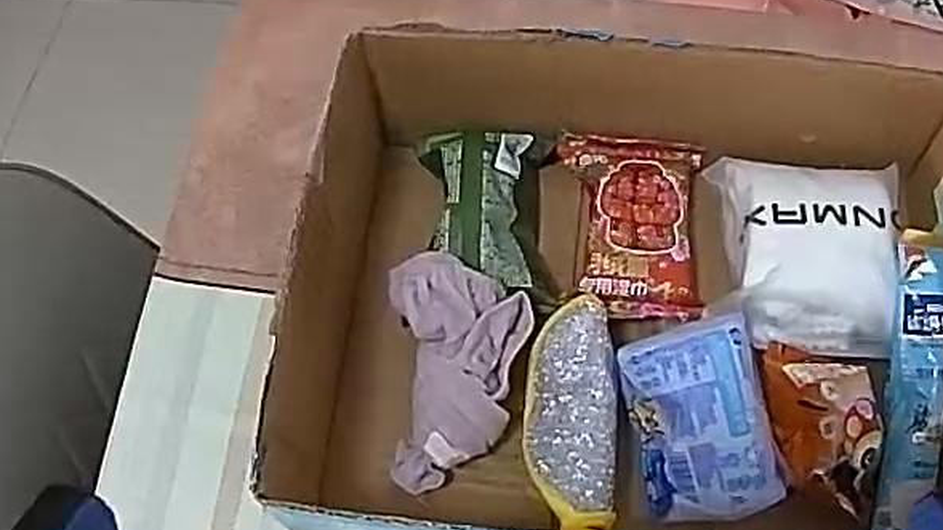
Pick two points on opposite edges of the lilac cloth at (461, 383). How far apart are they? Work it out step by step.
Real size ≈ 9.7 cm
Edge pixels: (459, 261), (463, 461)
Size in pixels = √((463 − 459)² + (461 − 261)²) = 200 px
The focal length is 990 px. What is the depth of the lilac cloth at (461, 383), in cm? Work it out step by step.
Depth = focal length × real size / size in pixels = 990 × 9.7 / 200 = 48.0 cm
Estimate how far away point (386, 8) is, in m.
0.649
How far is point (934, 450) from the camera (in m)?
0.443
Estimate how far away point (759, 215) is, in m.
0.495
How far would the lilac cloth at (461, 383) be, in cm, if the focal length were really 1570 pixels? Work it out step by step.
Depth = focal length × real size / size in pixels = 1570 × 9.7 / 200 = 76.1 cm
